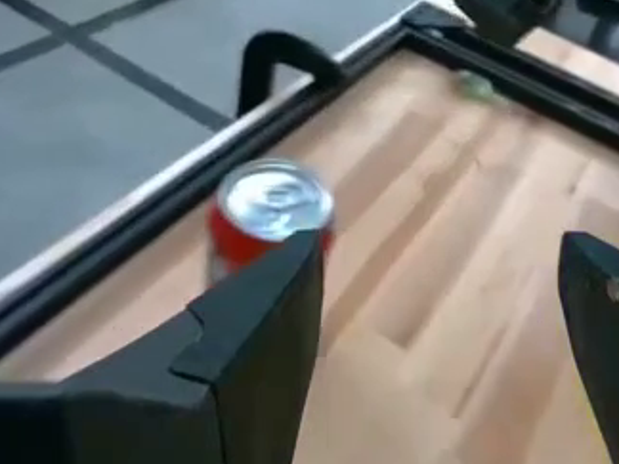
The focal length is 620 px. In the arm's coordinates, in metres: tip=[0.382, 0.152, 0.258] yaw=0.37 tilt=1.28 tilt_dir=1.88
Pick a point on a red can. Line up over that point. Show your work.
Red can: pixel (270, 199)
Where the gripper would land: below the image
Gap right in the image ≈ -0.044 m
Gap up in the image ≈ 0.157 m
Image right, in the arm's axes = (cos(yaw), sin(yaw)) = (cos(0.37), sin(0.37)) = (0.932, 0.362)
Image up, in the arm's axes = (-sin(yaw), cos(yaw)) = (-0.362, 0.932)
Move = gap right × image right + gap up × image up = -0.044 × (0.932, 0.362) + 0.157 × (-0.362, 0.932) = (-0.098, 0.130) m
Goal = tip + move = (0.382, 0.152) + (-0.098, 0.130) = (0.284, 0.282) m
Distance to move = √((-0.098)² + 0.130²) = 0.163 m
Lined up before the move (within 0.02 m)? 0.163 ≥ 0.02, so no
